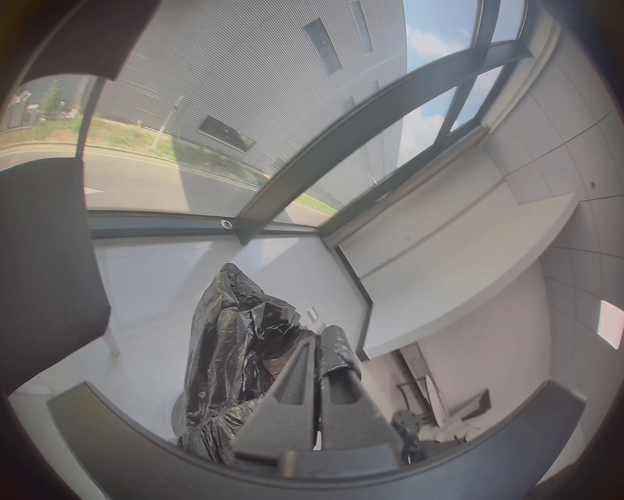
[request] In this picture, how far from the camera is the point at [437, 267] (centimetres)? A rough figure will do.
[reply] about 212 centimetres
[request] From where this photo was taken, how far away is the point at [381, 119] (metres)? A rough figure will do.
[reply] about 0.67 metres
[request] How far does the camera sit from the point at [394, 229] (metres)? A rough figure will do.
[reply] about 2.36 metres
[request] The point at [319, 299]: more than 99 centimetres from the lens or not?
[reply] yes
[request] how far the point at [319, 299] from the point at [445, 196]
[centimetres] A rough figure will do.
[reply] about 231 centimetres
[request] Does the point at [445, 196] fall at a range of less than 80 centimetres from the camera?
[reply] no
